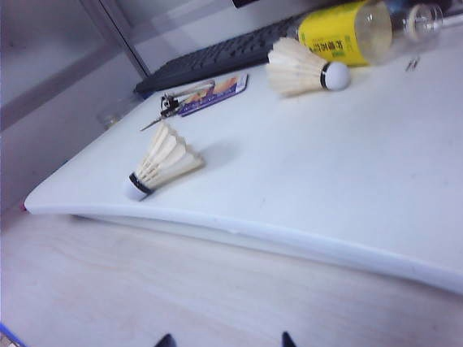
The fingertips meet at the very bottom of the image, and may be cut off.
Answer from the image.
[request] Would the shuttlecock at column 296, row 71 remain out ahead of the end effector after it moves 7 inches forward? Return a boolean.
[reply] True
[request] Left of the end effector or right of it, where's the yellow label at column 327, row 32?
[reply] Right.
[request] Relative to my gripper, is the shuttlecock at column 296, row 71 on the left or the right?
[reply] Right.
[request] Depth of the yellow label at column 327, row 32 from the viewer?
[reply] 15.6 inches.
[request] Which way, up or down in the wrist camera picture, should the jaws move so they point straight at the yellow label at column 327, row 32?
[reply] Up.
